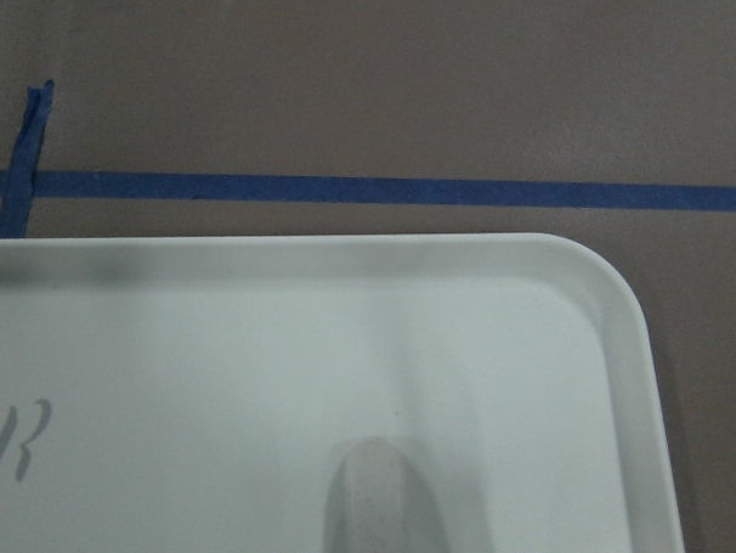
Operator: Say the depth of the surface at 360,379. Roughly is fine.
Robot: The depth is 18 centimeters.
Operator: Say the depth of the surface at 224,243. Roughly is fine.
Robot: The depth is 18 centimeters.
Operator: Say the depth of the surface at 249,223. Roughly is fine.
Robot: The depth is 20 centimeters.
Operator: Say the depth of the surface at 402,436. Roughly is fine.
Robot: The depth is 17 centimeters.
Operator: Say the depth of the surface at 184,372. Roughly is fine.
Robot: The depth is 18 centimeters.
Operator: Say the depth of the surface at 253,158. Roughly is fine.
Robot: The depth is 20 centimeters.
